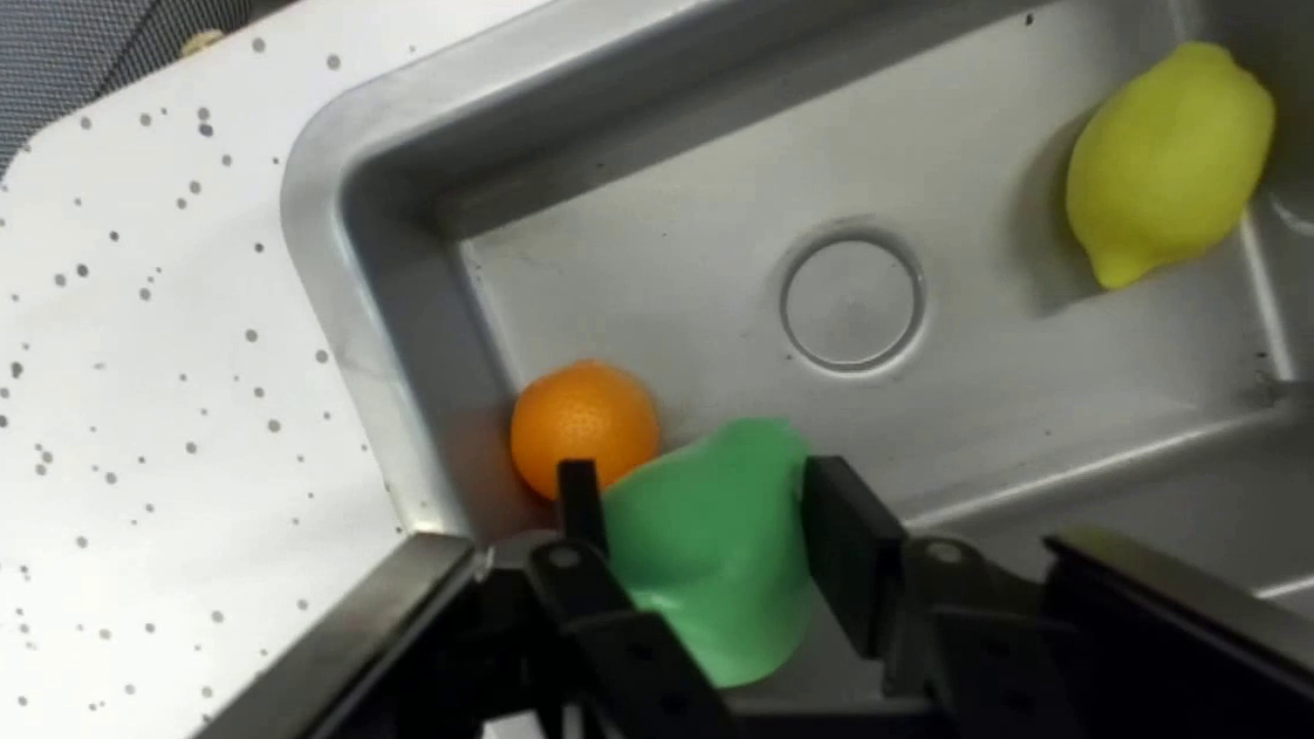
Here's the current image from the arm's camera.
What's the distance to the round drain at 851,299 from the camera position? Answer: About 23.3 cm.
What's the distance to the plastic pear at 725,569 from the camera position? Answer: About 13.8 cm.
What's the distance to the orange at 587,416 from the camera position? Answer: About 21.6 cm.
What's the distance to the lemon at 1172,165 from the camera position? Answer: About 18.9 cm.
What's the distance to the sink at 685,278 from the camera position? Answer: About 23.9 cm.
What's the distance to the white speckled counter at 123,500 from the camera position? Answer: About 21.8 cm.
